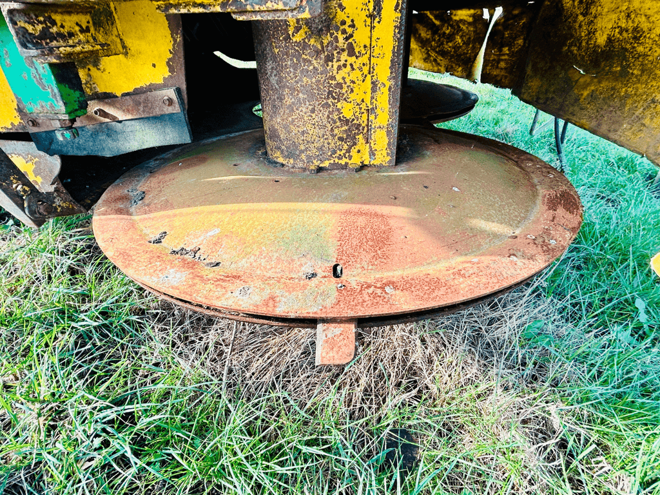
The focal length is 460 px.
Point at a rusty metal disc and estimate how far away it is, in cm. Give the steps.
Pixel: (337, 229)
Endpoints: (97, 236), (578, 222)
Size in pixels = √((578 − 97)² + (236 − 222)²) = 481 px
Physical size ≈ 73.0 cm
Depth = focal length × physical size ÷ size in pixels = 460 × 73.0 ÷ 481 = 69.8 cm
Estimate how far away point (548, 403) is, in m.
0.907
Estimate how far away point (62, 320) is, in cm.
98.3
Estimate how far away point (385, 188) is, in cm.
76.4
